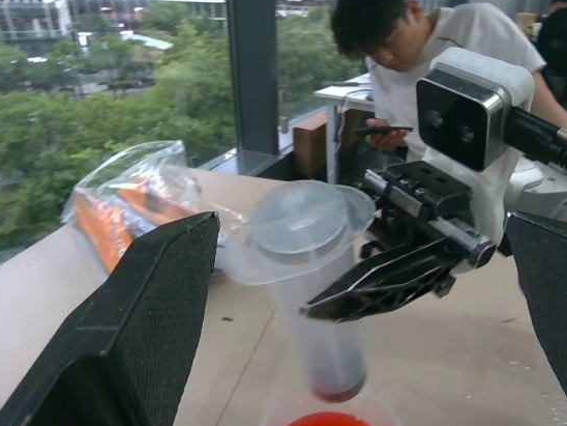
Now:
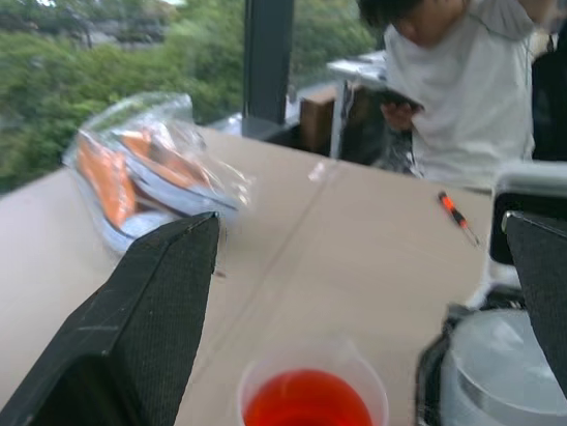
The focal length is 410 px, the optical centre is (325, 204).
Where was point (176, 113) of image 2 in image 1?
[169, 160]
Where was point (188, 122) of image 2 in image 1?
[182, 167]
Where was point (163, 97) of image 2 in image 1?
[156, 146]
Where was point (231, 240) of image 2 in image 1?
[235, 282]
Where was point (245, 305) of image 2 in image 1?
[255, 348]
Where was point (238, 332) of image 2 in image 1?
[250, 377]
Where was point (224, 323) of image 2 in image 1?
[235, 370]
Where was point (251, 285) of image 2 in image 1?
[260, 326]
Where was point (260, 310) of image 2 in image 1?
[270, 352]
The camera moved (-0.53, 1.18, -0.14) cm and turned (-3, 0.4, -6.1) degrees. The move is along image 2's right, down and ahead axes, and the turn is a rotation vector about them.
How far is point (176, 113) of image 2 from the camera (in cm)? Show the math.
Match in image 1: (169, 160)
Lens distortion: small
Without the rotation = (169, 160) rotated by (3, -0.4, 6.1) degrees = (171, 121)
Parallax in y = 121 − 113 = 8 px, too small to triangulate
Depth ≈ 57.3 cm
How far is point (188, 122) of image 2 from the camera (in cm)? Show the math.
Match in image 1: (182, 167)
Lens distortion: small
Without the rotation = (182, 167) rotated by (3, -0.4, 6.1) degrees = (184, 130)
Parallax in y = 130 − 122 = 8 px, too small to triangulate
Depth ≈ 57.8 cm
